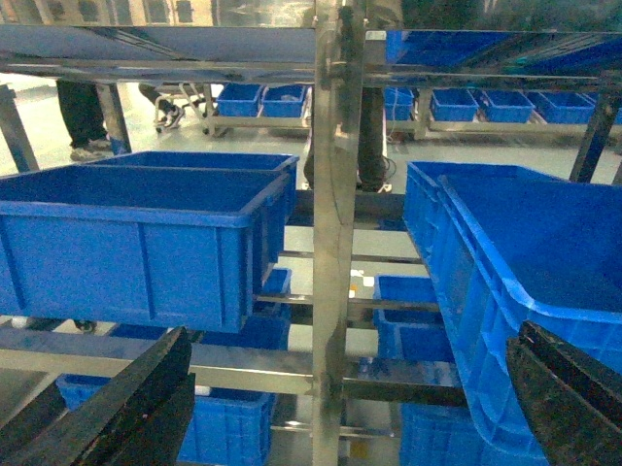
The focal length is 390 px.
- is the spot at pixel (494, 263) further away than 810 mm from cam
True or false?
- false
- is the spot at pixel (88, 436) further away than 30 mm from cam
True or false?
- true
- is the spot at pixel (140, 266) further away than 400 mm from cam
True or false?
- true
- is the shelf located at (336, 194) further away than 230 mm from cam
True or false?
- true
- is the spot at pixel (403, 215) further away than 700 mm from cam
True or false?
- true
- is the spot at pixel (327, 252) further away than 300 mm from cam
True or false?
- true
